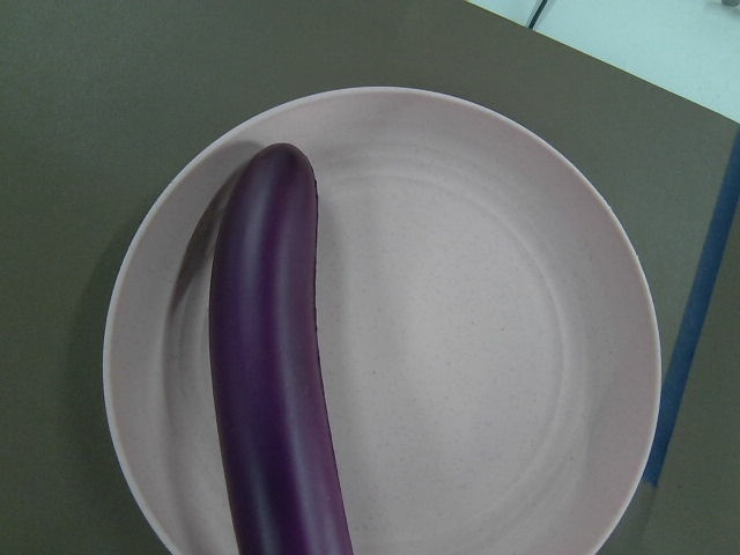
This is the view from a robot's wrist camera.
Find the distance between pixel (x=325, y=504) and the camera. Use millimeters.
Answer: 187 mm
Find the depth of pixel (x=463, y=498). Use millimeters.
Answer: 237 mm
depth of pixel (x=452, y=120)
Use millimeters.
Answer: 250 mm
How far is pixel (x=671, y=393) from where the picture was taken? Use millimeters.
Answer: 259 mm
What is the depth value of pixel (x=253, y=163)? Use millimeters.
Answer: 225 mm
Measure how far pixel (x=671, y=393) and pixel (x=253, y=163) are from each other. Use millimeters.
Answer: 222 mm
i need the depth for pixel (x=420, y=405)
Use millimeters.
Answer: 243 mm
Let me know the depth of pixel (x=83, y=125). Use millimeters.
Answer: 259 mm
